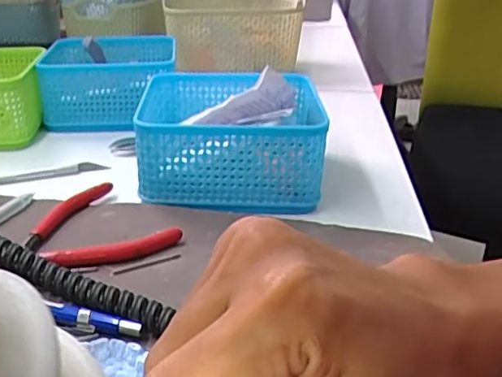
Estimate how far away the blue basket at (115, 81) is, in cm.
59.6
